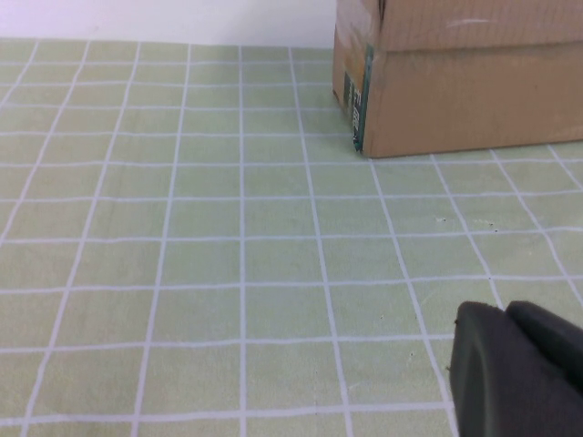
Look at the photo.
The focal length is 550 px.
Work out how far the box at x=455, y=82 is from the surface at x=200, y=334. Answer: about 24.1 cm
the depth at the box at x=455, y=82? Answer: about 38.1 cm
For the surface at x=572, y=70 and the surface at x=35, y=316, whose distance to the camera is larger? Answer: the surface at x=572, y=70
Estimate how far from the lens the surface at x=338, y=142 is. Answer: about 43.4 cm
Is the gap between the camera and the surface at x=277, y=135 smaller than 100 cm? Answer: yes
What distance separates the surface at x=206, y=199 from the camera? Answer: about 37.6 cm
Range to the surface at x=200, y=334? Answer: about 29.2 cm
